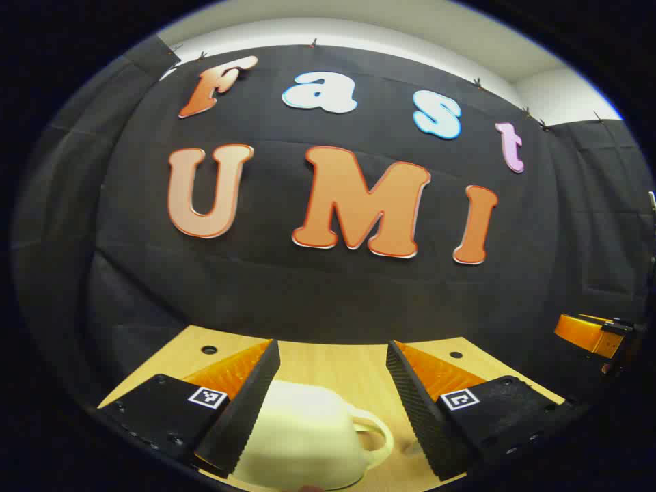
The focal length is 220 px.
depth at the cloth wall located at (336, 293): 0.712 m.
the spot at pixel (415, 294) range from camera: 0.732 m.
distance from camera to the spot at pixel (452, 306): 0.750 m.
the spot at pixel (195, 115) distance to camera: 0.579 m.
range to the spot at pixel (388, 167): 0.639 m.
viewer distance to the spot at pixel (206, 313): 0.703 m.
